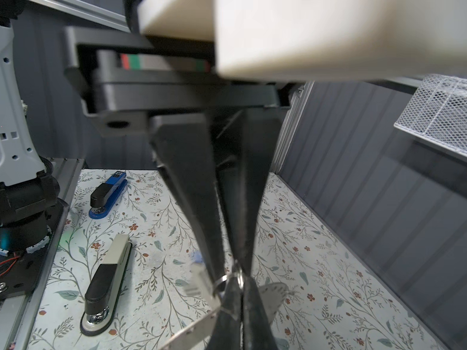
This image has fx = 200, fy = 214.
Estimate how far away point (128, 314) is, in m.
0.324
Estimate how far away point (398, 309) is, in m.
0.480
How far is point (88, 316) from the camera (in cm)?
29.5
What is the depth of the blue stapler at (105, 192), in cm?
45.2
